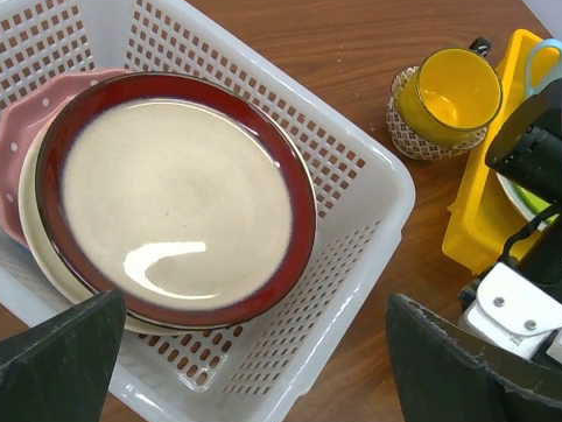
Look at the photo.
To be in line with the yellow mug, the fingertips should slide 19.6 centimeters right.
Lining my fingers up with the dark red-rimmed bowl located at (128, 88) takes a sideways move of 10.1 centimeters left.
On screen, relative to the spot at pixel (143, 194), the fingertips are lower.
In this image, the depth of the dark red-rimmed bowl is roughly 33.7 centimeters.
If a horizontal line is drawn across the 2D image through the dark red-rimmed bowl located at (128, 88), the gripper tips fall below it.
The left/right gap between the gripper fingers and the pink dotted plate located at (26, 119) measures 19.0 centimeters left.
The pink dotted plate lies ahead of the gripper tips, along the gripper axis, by 22.3 centimeters.
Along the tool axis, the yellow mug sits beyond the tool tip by 34.6 centimeters.
